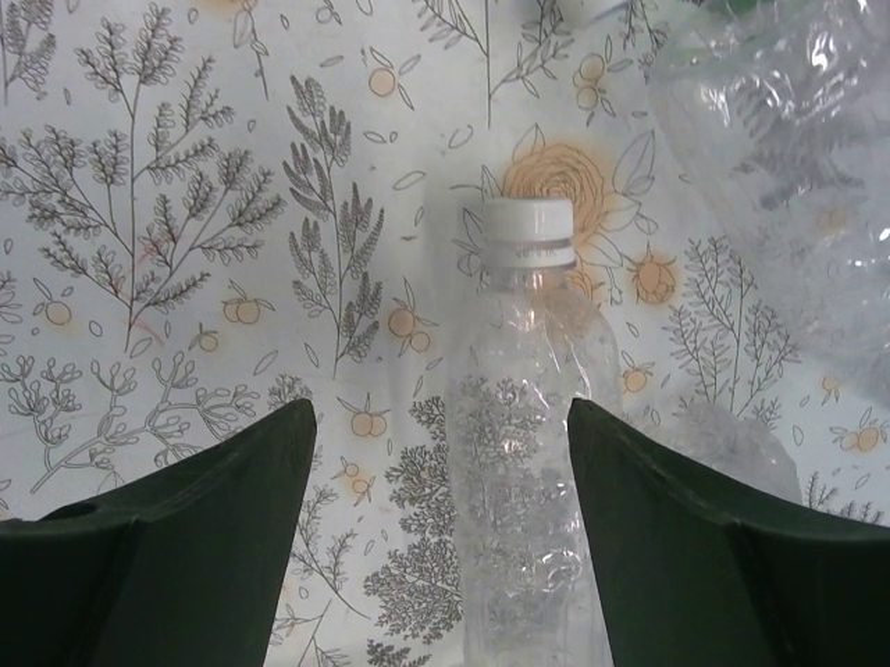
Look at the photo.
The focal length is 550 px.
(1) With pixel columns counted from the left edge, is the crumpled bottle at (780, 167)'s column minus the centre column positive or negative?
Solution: Positive
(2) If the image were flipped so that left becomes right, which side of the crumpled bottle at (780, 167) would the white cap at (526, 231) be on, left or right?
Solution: Right
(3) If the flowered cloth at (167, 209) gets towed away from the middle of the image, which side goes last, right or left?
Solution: Right
